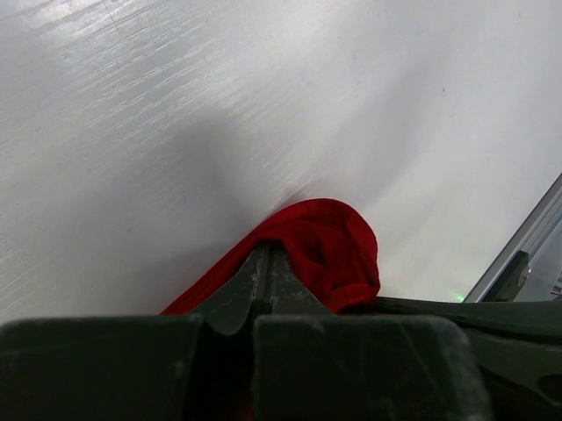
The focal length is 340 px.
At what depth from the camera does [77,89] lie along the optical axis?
9.2 centimetres

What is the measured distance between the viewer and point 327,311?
7.9 cm

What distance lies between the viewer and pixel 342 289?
0.15 metres

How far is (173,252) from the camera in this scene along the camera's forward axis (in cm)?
12.6

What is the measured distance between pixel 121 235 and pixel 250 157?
0.05 meters

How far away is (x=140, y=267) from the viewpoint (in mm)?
120

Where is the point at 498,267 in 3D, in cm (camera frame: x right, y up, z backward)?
(25.1, -6.0, -39.7)

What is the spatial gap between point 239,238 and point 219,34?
2.98 inches

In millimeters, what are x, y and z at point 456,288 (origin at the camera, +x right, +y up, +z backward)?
(168, -72, -332)

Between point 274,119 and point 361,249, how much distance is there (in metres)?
0.07

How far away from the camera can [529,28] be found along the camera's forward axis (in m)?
0.24

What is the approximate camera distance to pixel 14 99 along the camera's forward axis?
0.09 metres

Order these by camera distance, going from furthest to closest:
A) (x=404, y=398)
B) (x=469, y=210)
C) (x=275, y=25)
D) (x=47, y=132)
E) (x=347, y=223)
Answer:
(x=469, y=210) → (x=347, y=223) → (x=275, y=25) → (x=47, y=132) → (x=404, y=398)

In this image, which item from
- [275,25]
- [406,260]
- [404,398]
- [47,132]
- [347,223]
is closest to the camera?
[404,398]

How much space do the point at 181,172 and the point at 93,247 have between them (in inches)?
1.45

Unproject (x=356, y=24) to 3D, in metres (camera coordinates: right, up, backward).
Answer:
(0.031, 0.081, -0.144)

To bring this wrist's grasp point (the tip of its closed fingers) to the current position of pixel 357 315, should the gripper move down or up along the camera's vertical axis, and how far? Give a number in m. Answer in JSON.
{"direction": "down", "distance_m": 0.024}

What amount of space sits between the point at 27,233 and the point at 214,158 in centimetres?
6.1

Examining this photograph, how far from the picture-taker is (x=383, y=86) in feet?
0.55

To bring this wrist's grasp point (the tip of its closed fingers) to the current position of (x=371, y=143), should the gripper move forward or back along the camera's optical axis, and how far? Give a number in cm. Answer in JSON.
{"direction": "forward", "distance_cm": 2.7}

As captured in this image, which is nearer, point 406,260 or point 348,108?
point 348,108

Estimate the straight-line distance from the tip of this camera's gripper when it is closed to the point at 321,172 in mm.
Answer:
45

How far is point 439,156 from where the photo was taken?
0.23 m

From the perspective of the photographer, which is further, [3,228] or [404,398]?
[3,228]

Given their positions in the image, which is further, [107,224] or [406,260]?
[406,260]

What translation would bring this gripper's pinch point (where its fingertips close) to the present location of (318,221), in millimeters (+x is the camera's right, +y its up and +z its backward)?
(21, 14, -1)

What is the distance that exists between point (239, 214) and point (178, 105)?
0.158 feet
